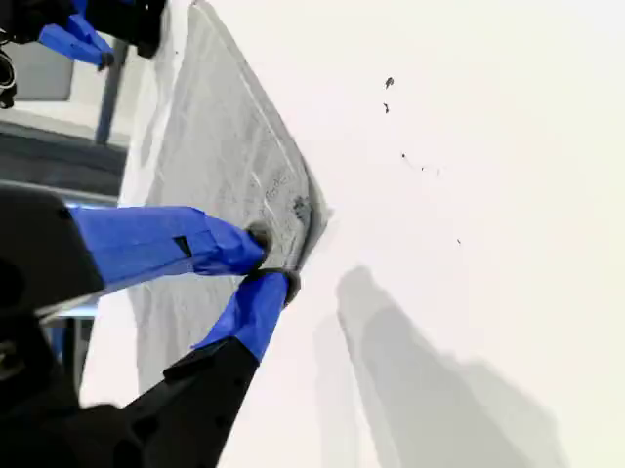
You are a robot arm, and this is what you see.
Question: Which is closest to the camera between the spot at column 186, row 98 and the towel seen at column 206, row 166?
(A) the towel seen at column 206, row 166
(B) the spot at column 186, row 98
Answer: A

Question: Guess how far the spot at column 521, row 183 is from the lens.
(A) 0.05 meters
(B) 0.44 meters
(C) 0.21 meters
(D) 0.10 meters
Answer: D

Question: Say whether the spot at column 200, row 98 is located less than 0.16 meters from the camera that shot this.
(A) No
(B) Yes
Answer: A

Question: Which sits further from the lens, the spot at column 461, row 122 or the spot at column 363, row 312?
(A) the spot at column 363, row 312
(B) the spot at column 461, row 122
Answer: A

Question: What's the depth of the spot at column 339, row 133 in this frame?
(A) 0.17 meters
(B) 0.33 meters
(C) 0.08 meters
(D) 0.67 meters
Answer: A

